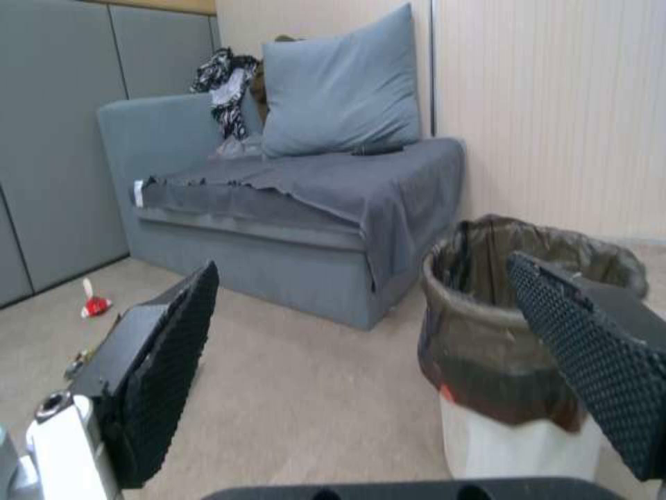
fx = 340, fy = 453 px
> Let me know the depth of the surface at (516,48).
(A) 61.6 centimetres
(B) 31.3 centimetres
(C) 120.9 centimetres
C
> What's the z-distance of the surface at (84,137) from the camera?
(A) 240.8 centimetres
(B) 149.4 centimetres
B
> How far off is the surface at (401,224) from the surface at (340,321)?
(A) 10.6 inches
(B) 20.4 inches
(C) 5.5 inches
A
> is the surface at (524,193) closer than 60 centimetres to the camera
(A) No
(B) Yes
A
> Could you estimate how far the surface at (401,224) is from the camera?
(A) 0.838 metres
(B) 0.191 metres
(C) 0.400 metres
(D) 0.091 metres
A
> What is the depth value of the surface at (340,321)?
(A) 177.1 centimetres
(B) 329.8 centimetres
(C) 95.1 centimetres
C
